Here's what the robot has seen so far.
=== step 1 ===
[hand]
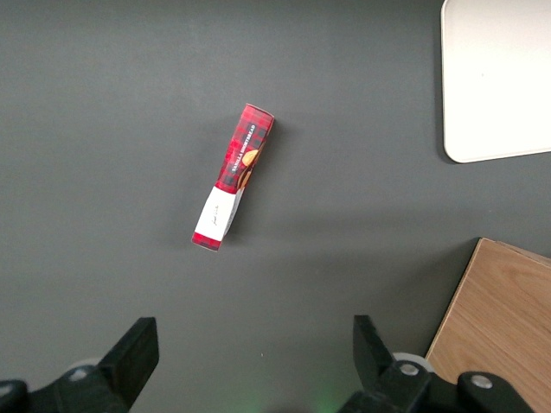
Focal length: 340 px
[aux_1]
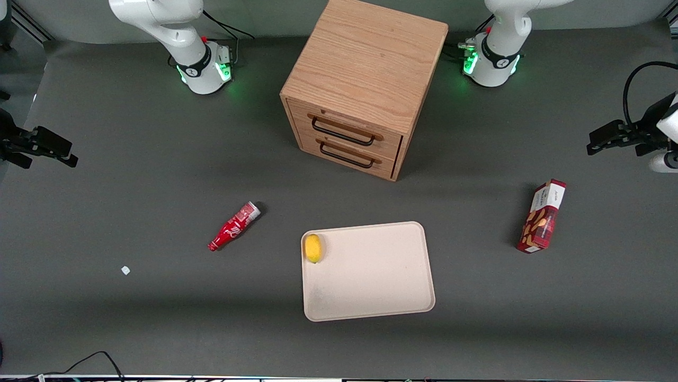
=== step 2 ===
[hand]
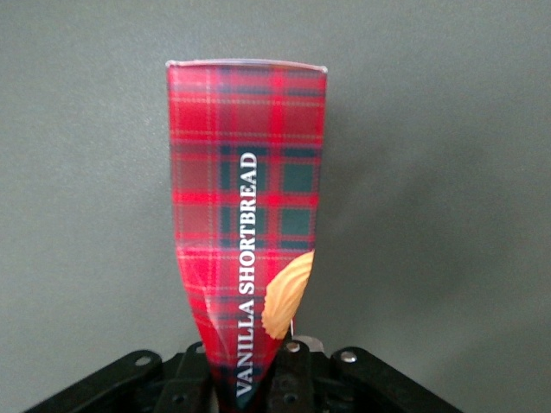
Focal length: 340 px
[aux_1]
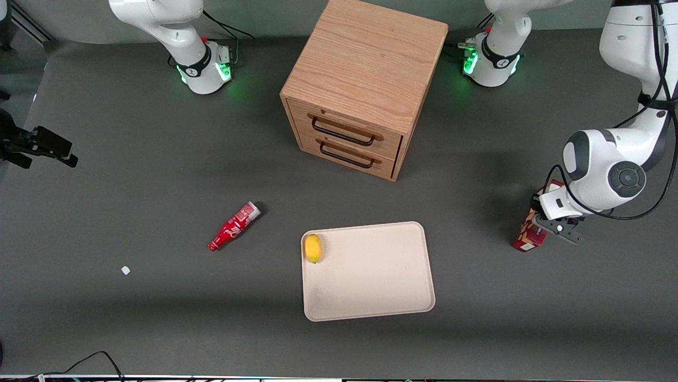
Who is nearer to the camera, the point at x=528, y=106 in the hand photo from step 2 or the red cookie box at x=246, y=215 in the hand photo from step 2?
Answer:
The red cookie box at x=246, y=215 in the hand photo from step 2
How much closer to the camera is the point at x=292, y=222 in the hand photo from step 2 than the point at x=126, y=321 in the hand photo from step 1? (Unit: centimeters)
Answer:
51.4 cm
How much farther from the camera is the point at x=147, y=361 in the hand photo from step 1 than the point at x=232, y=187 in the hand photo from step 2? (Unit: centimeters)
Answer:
5.0 cm
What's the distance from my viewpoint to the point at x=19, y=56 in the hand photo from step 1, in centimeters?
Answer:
52.0 cm
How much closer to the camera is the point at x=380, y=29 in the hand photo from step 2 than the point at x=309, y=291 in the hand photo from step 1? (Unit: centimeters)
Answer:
42.8 cm
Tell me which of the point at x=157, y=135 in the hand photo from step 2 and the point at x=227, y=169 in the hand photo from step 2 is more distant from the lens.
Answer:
The point at x=157, y=135 in the hand photo from step 2
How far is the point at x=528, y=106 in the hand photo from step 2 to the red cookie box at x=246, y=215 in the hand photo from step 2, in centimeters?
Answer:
17.6 cm
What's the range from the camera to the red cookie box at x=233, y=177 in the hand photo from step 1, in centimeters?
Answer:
45.5 cm
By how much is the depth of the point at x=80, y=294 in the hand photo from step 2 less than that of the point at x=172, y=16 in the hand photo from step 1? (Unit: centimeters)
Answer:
31.1 cm
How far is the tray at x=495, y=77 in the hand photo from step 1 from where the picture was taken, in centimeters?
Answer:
53.3 cm
